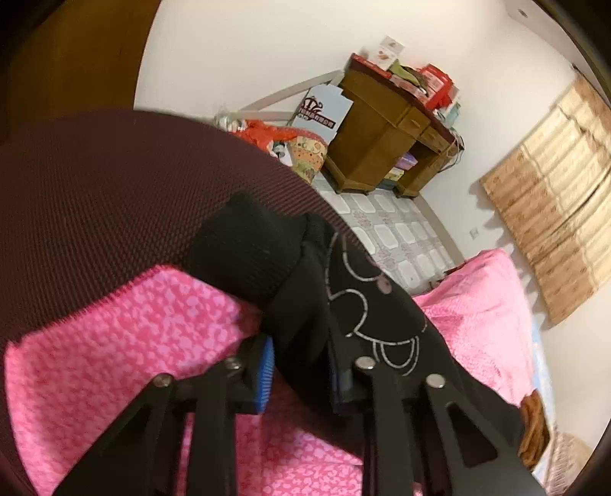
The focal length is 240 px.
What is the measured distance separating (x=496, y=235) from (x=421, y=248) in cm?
78.5

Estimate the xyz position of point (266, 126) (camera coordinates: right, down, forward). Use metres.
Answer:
(-0.182, -0.793, 1.204)

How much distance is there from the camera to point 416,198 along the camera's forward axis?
6.569 ft

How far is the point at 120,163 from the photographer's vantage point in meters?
0.119

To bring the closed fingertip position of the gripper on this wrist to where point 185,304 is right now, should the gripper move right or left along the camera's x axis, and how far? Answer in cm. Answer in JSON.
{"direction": "left", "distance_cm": 4.7}

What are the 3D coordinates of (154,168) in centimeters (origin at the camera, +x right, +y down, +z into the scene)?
(-9.9, -6.4, 13.1)

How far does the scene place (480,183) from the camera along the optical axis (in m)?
1.480

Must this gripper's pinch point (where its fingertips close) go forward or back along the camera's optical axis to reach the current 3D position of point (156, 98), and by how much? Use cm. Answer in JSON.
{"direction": "forward", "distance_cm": 68.4}

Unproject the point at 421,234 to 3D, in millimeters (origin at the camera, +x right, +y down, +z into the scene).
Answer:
(1014, -218, 1712)

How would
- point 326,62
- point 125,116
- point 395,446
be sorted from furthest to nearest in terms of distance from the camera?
point 326,62 → point 125,116 → point 395,446

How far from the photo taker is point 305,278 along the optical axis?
0.324ft

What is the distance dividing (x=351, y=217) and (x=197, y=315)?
1316 millimetres

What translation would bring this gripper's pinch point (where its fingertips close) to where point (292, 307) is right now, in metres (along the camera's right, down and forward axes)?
(-0.002, -0.016, -0.034)

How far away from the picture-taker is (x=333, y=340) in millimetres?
91

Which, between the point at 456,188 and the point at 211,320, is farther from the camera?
the point at 456,188

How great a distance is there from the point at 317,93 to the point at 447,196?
1.453m

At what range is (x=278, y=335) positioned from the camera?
97mm

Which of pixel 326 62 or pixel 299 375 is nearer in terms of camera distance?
pixel 299 375

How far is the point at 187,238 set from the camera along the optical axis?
11.5cm

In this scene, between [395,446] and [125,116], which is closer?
[395,446]

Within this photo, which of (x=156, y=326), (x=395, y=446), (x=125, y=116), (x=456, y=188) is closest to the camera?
(x=395, y=446)

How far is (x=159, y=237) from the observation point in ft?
0.352

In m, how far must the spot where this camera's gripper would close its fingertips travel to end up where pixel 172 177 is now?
0.123

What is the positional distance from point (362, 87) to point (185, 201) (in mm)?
1441

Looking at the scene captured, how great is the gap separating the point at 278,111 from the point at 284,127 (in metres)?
0.136

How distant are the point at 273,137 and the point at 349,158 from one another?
466mm

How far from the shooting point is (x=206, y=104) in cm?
101.2
